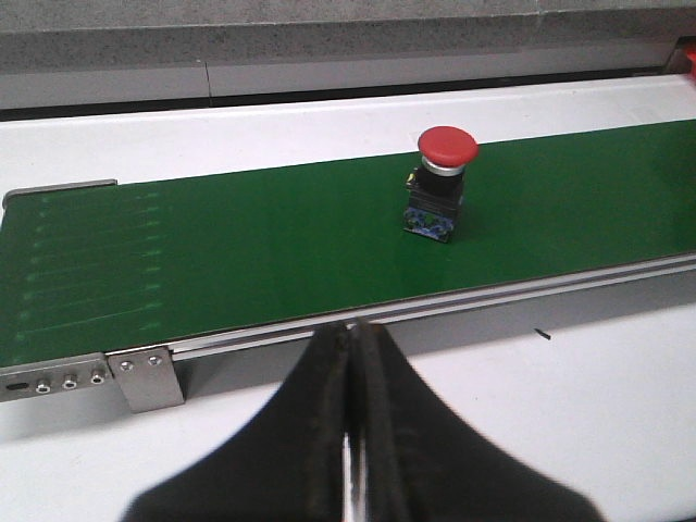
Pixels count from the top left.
required jaw opening for the red button at pixel (x=446, y=146) = 4 centimeters
distance from camera to the red button at pixel (x=446, y=146) = 34 centimeters
lens-to-green conveyor belt at pixel (x=141, y=263) distance = 35 centimeters
